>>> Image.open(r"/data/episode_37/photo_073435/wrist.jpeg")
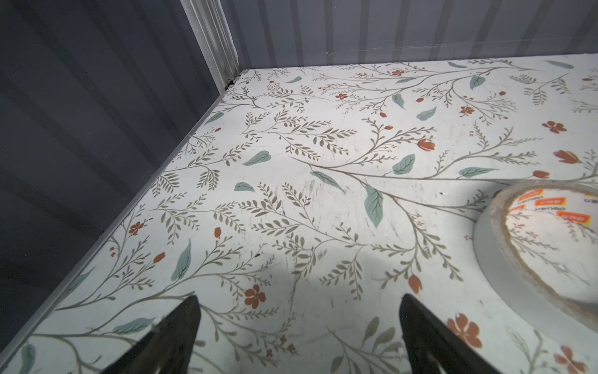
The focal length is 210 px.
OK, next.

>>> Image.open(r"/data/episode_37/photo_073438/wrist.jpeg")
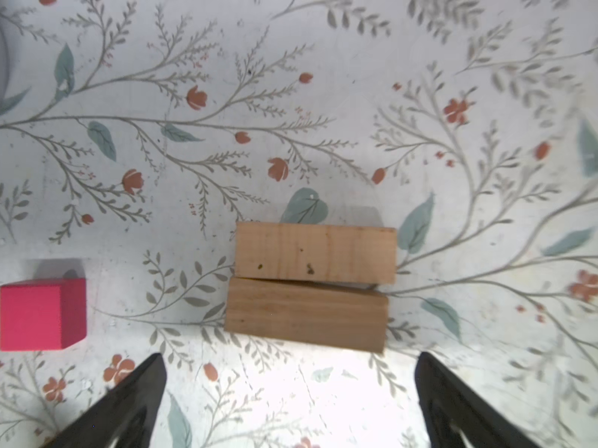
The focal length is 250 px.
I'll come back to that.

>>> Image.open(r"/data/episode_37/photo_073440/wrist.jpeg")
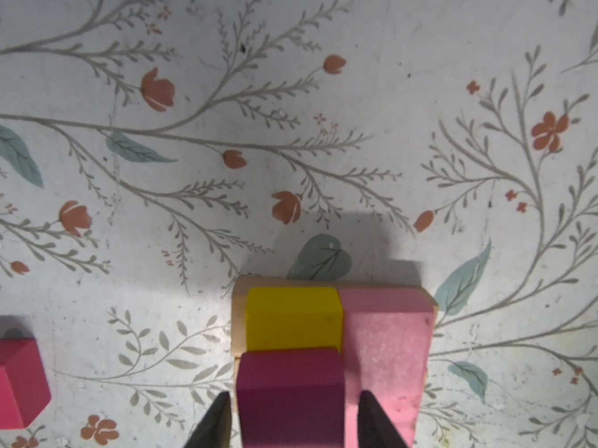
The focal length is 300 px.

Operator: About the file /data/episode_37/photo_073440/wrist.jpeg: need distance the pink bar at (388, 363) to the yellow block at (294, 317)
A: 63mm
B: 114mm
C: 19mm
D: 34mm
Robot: D
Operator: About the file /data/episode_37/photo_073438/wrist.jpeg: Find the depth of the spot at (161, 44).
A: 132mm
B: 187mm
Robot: A
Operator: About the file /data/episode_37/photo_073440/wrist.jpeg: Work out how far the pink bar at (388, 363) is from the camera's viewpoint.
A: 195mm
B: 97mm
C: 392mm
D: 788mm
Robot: B
